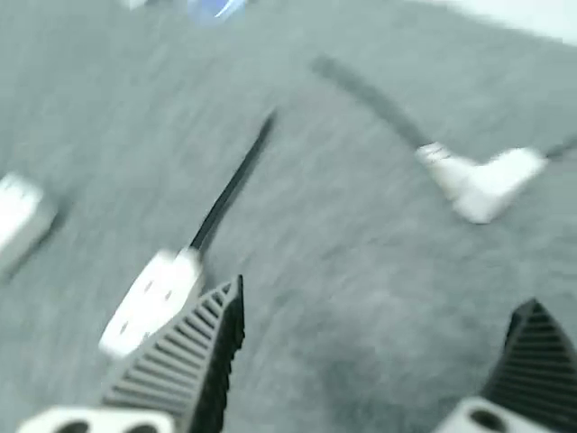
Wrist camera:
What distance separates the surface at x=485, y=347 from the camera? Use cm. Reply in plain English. The camera sees the surface at x=485, y=347 at a depth of 20.0 cm.
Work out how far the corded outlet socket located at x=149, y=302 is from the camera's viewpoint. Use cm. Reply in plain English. From where the picture was taken, the corded outlet socket located at x=149, y=302 is about 19.0 cm away.
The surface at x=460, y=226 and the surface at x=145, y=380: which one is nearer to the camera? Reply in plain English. Of the two, the surface at x=460, y=226 and the surface at x=145, y=380, the one nearest the camera is the surface at x=145, y=380.
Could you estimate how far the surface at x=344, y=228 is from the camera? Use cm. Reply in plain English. The range from the camera to the surface at x=344, y=228 is 22.5 cm.
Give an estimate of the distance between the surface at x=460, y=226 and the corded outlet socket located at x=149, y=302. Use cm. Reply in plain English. The estimated distance from the corded outlet socket located at x=149, y=302 to the surface at x=460, y=226 is 16.8 cm.
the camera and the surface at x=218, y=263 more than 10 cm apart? yes
